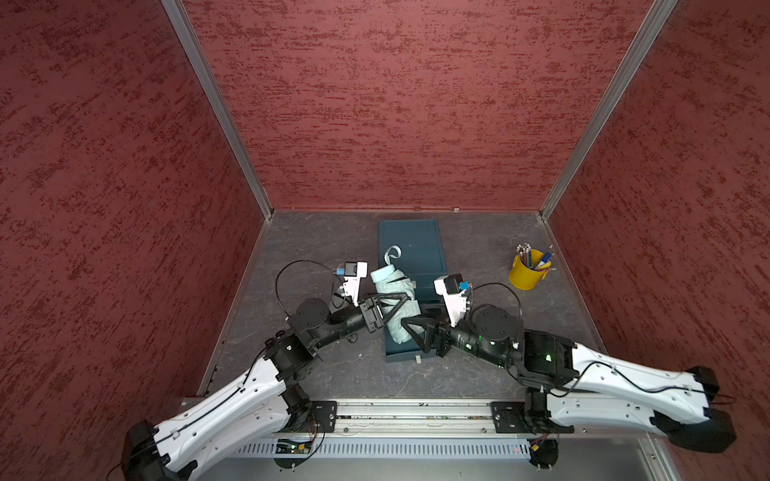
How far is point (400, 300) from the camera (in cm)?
60.8
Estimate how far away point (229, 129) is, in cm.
95.7
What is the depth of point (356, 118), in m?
0.95
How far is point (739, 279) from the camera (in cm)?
56.8
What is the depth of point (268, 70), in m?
0.84
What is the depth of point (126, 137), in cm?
60.6
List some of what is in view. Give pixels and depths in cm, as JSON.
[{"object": "pens in cup", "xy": [525, 250], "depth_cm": 89.4}, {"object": "aluminium base rail", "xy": [314, 417], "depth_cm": 74.9}, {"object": "yellow pen cup", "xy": [536, 255], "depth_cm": 97.7}]
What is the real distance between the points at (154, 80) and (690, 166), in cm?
125.5
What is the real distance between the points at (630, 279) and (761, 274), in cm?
29.8
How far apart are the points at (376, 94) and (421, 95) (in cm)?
13.7
